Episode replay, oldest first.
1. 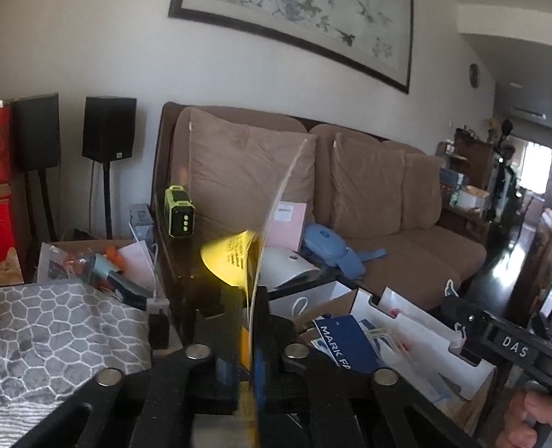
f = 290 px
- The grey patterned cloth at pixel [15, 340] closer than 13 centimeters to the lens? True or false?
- false
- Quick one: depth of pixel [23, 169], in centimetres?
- approx. 58.7 centimeters
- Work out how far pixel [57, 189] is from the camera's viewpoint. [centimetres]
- approx. 84.0 centimeters
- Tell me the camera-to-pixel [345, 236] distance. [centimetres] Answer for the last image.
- approx. 131.0 centimeters
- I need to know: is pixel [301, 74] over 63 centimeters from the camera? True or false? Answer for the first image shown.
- true
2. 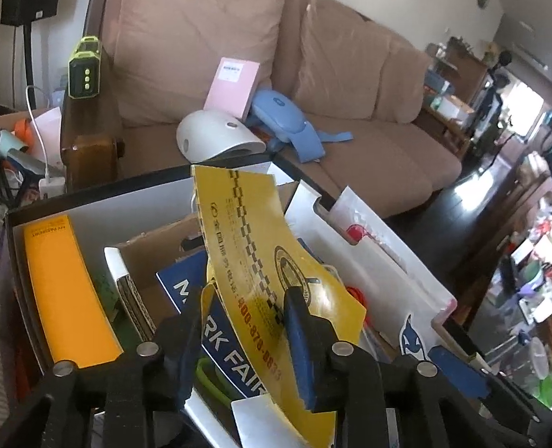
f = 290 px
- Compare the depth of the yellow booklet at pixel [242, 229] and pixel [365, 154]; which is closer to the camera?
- the yellow booklet at pixel [242, 229]
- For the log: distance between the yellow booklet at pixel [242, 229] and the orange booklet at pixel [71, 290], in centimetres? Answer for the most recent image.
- approx. 11.3 centimeters
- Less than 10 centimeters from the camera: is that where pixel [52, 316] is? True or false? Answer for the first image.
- false
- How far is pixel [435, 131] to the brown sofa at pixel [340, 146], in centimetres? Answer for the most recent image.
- approx. 117.3 centimeters
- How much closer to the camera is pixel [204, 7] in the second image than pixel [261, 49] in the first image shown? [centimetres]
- 52.3 centimeters
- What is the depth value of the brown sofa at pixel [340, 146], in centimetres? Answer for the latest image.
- approx. 95.9 centimeters
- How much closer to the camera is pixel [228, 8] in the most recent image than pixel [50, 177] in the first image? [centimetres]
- 11.2 centimeters
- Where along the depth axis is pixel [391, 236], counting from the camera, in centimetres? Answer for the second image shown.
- approx. 26.1 centimeters
